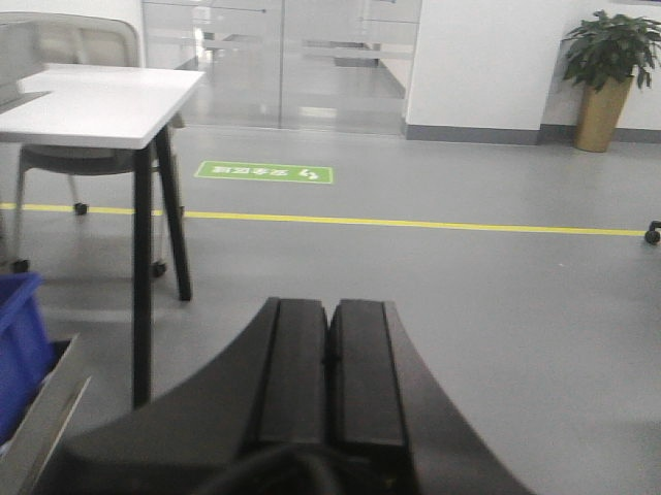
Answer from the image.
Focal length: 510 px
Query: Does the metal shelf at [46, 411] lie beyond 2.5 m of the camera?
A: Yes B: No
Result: B
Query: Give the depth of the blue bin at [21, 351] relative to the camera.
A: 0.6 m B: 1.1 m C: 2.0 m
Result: B
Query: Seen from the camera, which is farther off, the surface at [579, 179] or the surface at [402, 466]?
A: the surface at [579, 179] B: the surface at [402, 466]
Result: A
